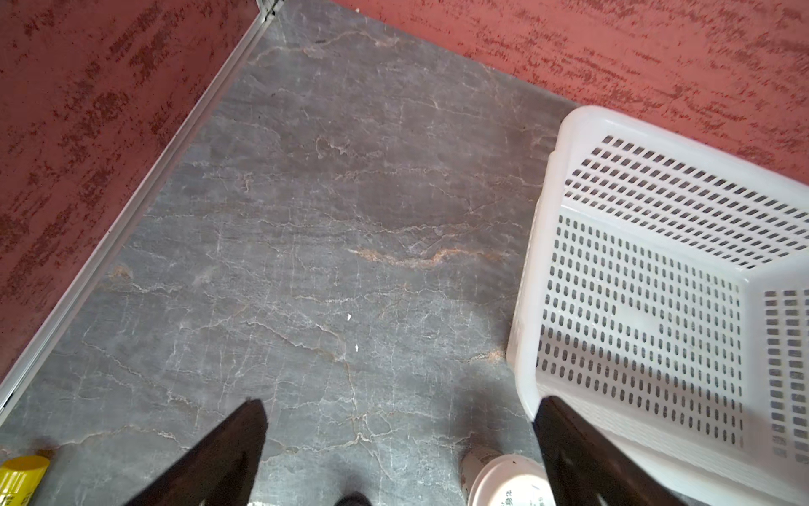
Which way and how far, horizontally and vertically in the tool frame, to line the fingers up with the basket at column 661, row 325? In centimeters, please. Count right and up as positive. (+29, -12)
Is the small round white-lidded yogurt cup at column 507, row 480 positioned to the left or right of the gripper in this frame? right
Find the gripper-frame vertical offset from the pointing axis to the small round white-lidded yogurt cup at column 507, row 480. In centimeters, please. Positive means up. -13
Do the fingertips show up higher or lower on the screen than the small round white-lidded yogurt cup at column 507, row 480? Higher.
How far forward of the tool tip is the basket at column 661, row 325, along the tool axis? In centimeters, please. 19
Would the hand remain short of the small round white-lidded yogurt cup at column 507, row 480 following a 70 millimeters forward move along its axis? No.
